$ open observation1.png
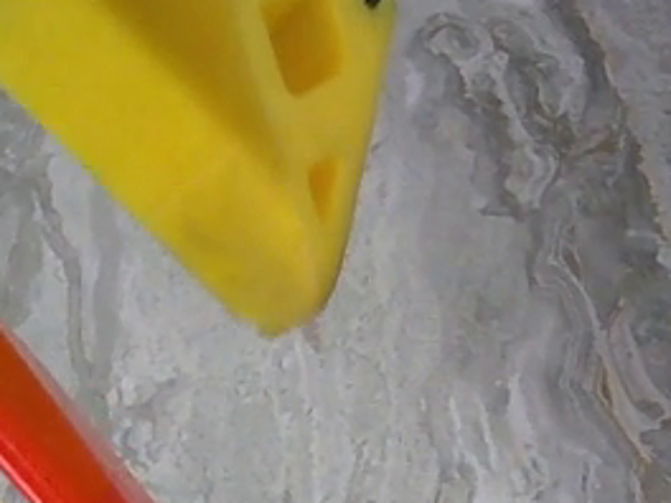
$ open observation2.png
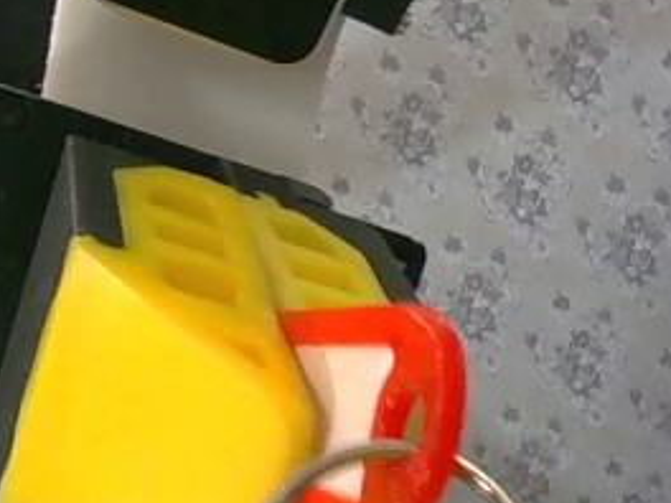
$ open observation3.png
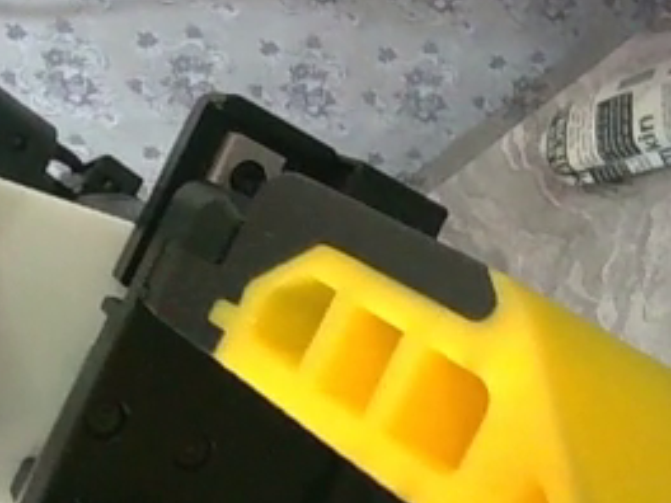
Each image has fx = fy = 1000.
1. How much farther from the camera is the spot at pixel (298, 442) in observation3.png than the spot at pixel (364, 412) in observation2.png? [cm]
6.9 cm
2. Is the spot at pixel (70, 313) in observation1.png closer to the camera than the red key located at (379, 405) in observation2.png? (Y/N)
N
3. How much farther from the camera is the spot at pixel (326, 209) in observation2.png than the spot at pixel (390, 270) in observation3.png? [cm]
4.8 cm
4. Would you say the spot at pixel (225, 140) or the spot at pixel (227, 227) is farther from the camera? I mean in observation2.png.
the spot at pixel (225, 140)
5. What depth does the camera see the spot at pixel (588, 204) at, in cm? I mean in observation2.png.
approximately 69.5 cm
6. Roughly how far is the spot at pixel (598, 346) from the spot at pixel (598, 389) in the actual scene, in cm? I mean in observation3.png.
approximately 0.6 cm
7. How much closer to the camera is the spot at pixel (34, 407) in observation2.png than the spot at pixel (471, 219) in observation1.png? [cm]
30.6 cm
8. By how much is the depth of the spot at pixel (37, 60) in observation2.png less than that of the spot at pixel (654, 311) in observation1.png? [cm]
16.2 cm
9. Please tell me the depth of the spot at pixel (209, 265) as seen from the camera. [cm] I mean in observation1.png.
approximately 11.7 cm
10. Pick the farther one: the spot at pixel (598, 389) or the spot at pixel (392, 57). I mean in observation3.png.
the spot at pixel (392, 57)
